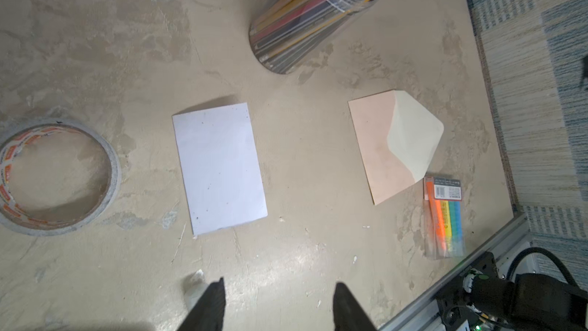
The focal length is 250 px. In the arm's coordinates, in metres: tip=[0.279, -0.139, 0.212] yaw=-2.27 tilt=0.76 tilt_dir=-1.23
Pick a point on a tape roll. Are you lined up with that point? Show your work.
Tape roll: pixel (2, 206)
Where the gripper would land if lowered vertically: (196, 235)
Offset right in the picture ≈ -0.149 m
Offset up in the picture ≈ 0.031 m
Picture right, in the arm's axes = (cos(yaw), sin(yaw)) = (cos(-2.27), sin(-2.27)) = (-0.644, -0.765)
Picture up, in the arm's axes = (-sin(yaw), cos(yaw)) = (0.765, -0.644)
Move = offset right · picture right + offset up · picture up = -0.149 · (-0.644, -0.765) + 0.031 · (0.765, -0.644) = (0.120, 0.094) m
New position = tip + move = (0.279, -0.139) + (0.120, 0.094) = (0.399, -0.045) m
Length of the move = √(0.120² + 0.094²) = 0.152 m
Lined up (within 0.02 m)? 0.152 ≥ 0.02, so no
